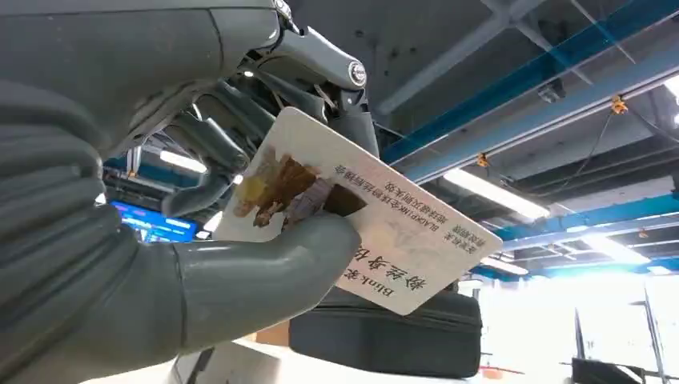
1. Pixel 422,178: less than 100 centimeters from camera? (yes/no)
no
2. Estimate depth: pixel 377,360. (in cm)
about 40.6 centimeters
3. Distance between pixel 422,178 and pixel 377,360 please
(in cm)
about 243.4 centimeters
